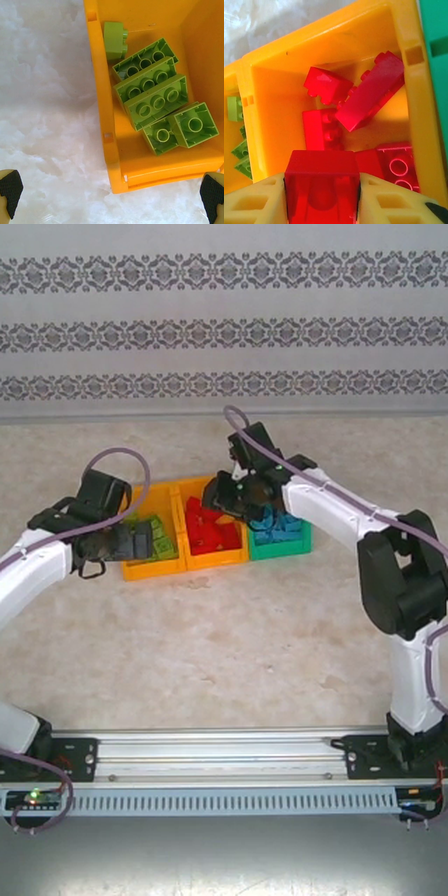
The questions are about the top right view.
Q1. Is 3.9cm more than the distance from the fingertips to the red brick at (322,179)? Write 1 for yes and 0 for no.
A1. 1

